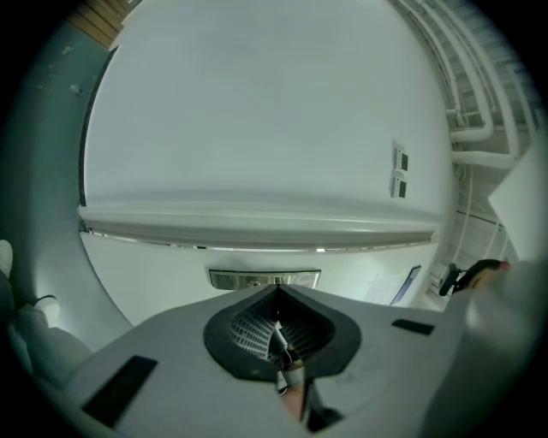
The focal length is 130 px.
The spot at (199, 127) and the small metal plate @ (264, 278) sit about 47.3 centimeters from each other.
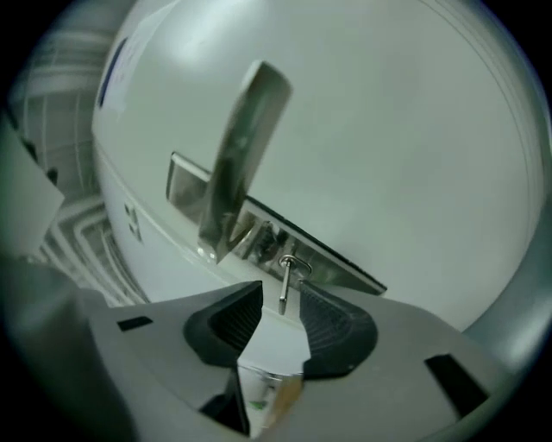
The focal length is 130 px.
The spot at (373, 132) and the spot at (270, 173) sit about 10.9 centimeters from each other.
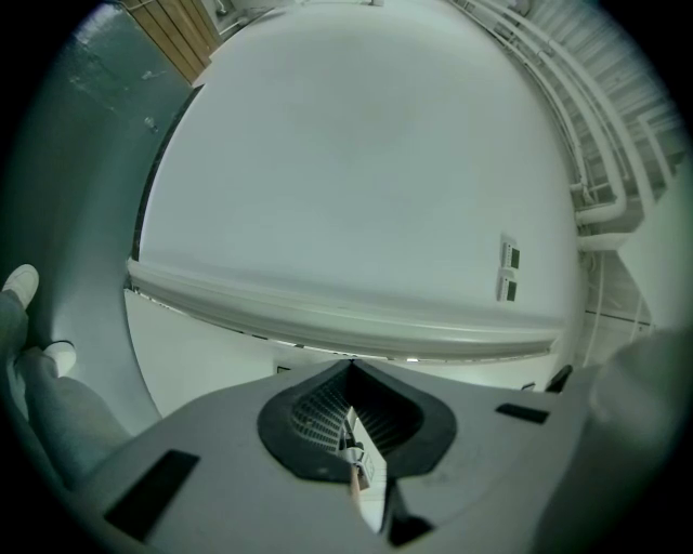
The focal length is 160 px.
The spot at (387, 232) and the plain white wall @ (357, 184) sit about 14.8 centimeters from each other.
